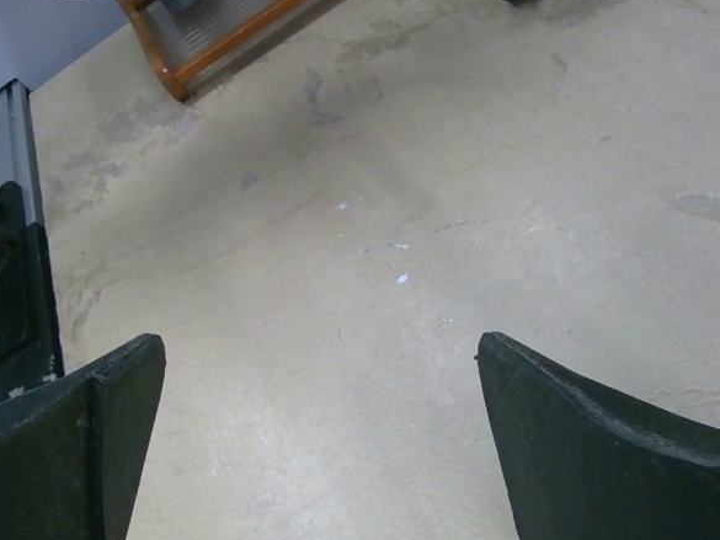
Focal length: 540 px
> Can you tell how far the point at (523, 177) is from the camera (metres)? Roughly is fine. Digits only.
0.31
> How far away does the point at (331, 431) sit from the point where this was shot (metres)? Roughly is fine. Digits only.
0.27
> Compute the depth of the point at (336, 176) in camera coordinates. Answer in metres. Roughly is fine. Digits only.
0.36
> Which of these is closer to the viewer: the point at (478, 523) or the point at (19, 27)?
point at (478, 523)
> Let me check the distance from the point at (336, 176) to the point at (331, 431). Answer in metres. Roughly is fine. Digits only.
0.17
